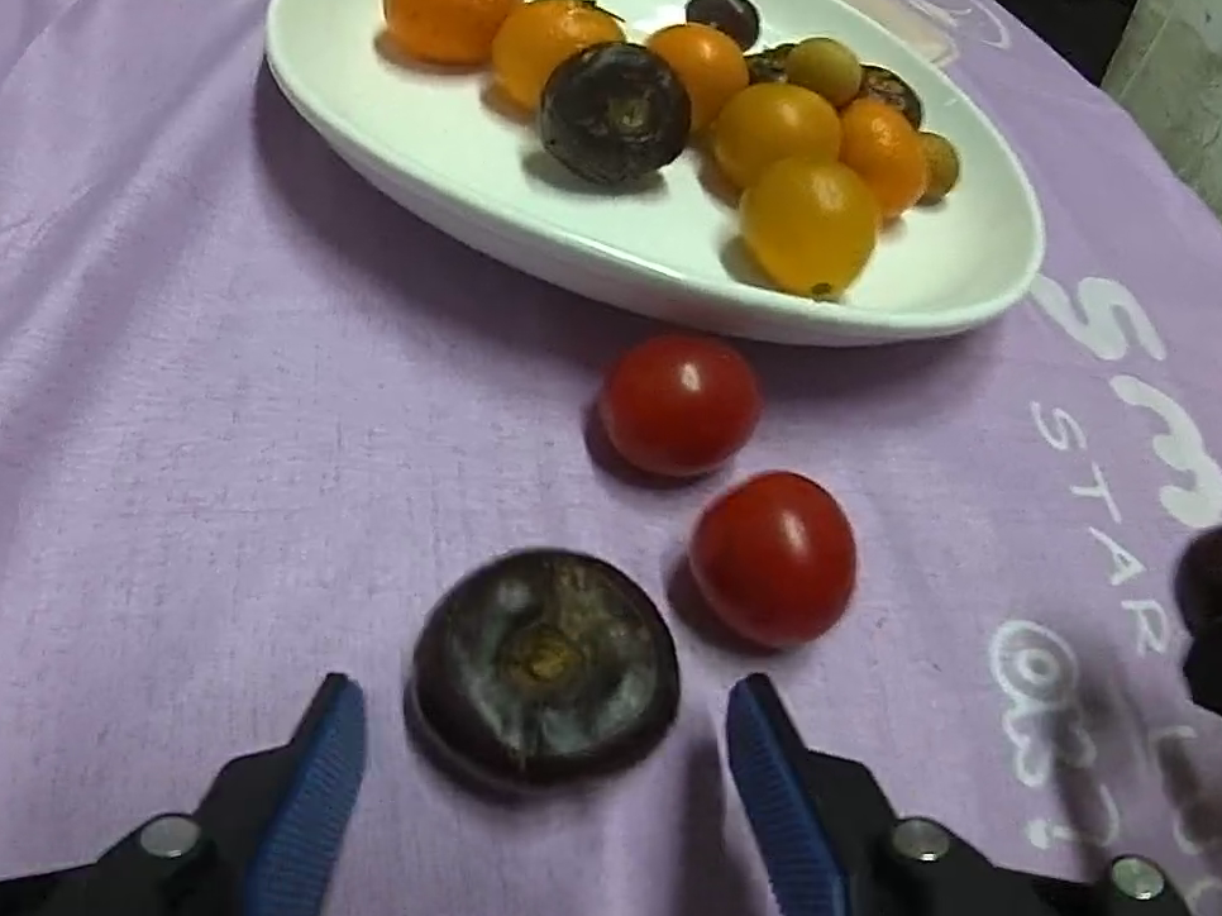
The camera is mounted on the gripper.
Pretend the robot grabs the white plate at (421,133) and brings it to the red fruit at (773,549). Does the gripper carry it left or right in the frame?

right

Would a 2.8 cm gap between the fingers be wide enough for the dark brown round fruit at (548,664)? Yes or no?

no

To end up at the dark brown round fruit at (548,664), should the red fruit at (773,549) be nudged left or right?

left

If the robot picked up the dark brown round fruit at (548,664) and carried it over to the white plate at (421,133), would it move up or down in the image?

up

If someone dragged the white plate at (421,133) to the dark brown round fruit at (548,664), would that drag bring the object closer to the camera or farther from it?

closer

